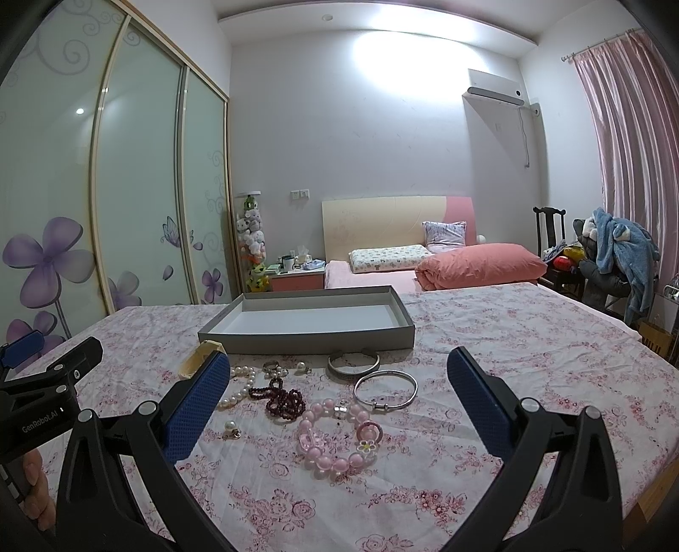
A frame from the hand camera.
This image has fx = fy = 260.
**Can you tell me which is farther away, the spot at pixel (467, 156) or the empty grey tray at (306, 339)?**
The spot at pixel (467, 156)

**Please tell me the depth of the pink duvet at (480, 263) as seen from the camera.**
1.21m

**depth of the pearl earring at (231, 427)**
0.21m

